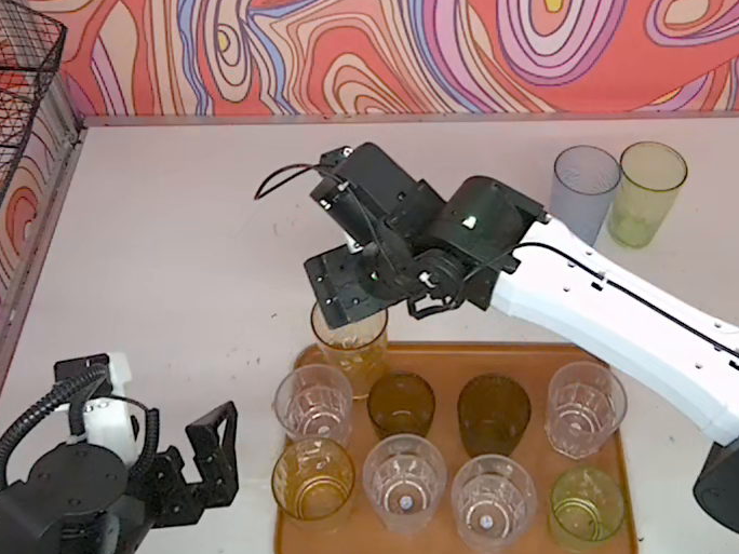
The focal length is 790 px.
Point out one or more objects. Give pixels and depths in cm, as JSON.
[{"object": "clear faceted glass front", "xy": [404, 475], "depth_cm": 87.0}, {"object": "clear faceted glass", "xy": [317, 402], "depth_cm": 91.2}, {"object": "brown short glass front", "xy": [398, 402], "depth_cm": 85.8}, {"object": "yellow short plastic glass", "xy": [312, 478], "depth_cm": 87.0}, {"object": "brown tall glass", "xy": [493, 408], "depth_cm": 84.9}, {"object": "green tall glass", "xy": [652, 173], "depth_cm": 98.3}]
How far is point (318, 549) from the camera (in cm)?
82.9
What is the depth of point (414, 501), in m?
0.849
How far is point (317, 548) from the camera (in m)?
0.829
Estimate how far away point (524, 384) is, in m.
0.847
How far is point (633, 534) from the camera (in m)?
0.833
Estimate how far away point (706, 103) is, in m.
1.263
